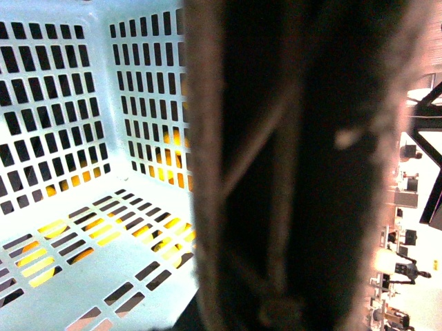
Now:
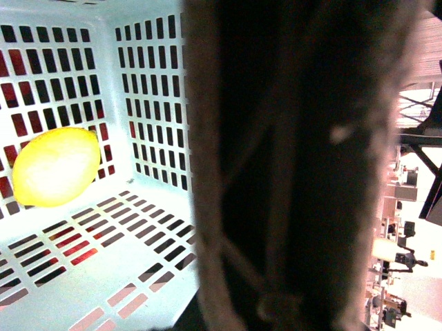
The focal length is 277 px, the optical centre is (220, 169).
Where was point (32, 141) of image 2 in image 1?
moved
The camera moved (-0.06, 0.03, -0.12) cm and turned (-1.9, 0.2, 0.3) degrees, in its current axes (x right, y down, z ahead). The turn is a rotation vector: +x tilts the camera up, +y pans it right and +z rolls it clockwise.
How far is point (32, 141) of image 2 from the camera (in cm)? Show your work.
Match in image 1: it moved, so can't triangulate
Estimated depth ≈ 25.4 cm
